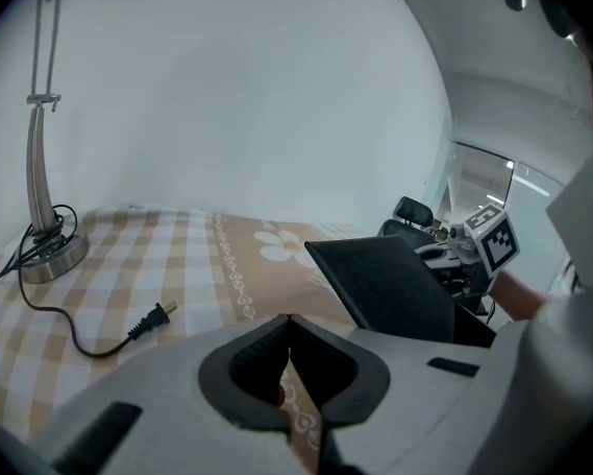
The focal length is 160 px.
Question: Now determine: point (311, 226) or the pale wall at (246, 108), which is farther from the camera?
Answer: point (311, 226)

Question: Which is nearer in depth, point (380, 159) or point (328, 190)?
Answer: point (328, 190)

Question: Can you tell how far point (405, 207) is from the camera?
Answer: approximately 42.7 in

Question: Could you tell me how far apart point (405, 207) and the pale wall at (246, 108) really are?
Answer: approximately 48.7 in

